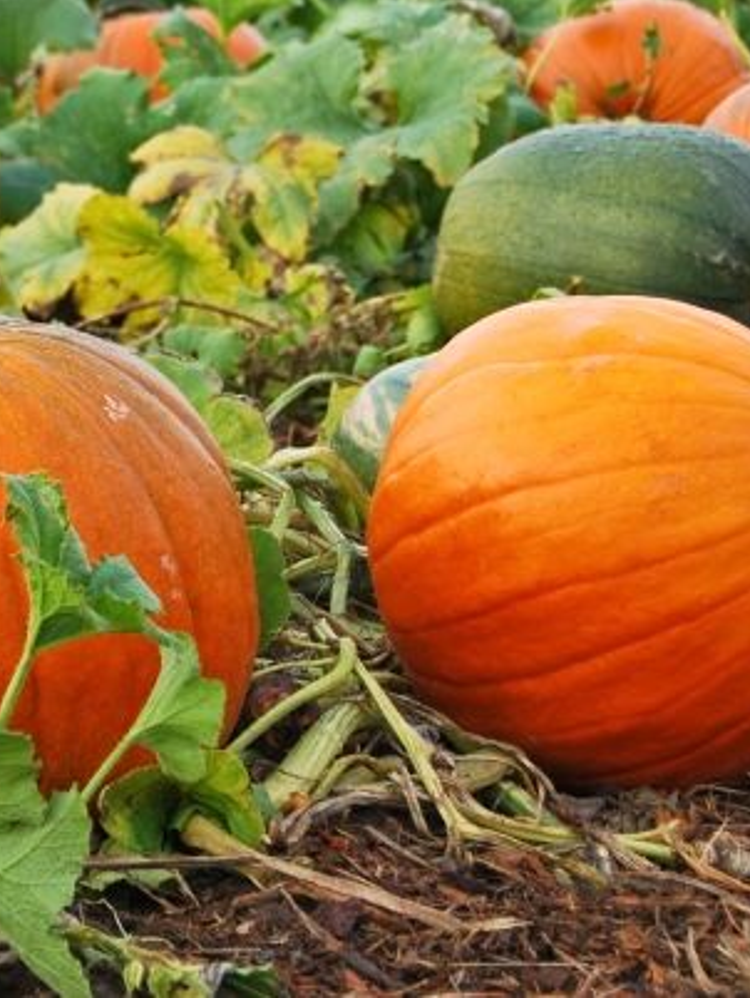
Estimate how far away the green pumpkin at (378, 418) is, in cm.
337.9
